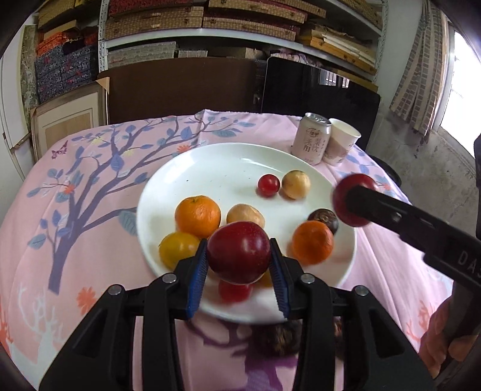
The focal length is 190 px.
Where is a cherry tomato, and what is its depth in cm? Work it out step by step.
Location: (268, 186)
Edge pixels: (268, 173), (268, 197)
Size in pixels = 197 - 173 = 24 px
Actual size ≈ 3.2 cm
Distance = focal length · actual size / size in pixels = 190 · 3.2 / 24 = 25.3 cm
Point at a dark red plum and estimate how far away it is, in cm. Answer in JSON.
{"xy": [239, 252], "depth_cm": 9.4}
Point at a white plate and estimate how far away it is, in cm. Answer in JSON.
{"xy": [228, 163], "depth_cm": 28.5}
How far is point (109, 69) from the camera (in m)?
0.629
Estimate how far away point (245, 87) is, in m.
0.905
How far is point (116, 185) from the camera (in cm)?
23.4
